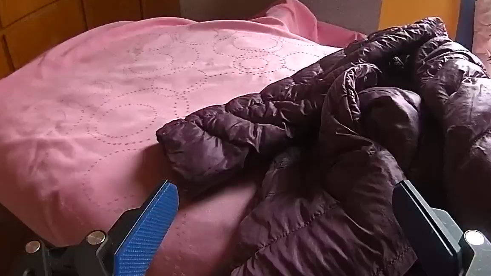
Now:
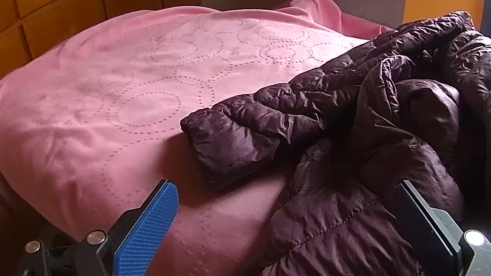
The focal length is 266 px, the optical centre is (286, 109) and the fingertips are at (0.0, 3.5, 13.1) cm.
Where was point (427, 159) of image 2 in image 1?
[384, 164]
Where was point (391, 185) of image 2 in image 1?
[352, 190]
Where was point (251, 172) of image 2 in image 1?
[223, 179]
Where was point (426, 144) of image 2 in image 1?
[385, 150]
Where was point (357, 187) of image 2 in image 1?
[319, 192]
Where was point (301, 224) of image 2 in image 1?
[266, 228]
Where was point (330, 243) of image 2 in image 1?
[291, 245]
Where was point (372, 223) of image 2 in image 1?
[331, 226]
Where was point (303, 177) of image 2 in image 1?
[271, 183]
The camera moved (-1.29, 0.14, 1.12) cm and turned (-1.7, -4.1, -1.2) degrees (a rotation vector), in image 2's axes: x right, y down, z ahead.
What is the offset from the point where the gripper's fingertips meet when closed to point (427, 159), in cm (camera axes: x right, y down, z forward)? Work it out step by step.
In image 1: (384, 164)
Lens distortion: too large to triangulate
Depth by eye ~ 14.8 cm
Right of the camera ~ 8.8 cm
Down from the camera ~ 3.1 cm
Offset = (right, down, depth) - fingertips = (8.8, 3.1, 14.8) - (0.0, 3.5, 13.1) = (8.8, -0.4, 1.7) cm
Between the fingers? no
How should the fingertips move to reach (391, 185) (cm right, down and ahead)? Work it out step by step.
In image 1: (352, 190)
Lens distortion: too large to triangulate
Depth by eye ~ 15.5 cm
Right of the camera ~ 6.7 cm
Down from the camera ~ 4.9 cm
Offset = (right, down, depth) - fingertips = (6.7, 4.9, 15.5) - (0.0, 3.5, 13.1) = (6.7, 1.4, 2.4) cm
Between the fingers? no
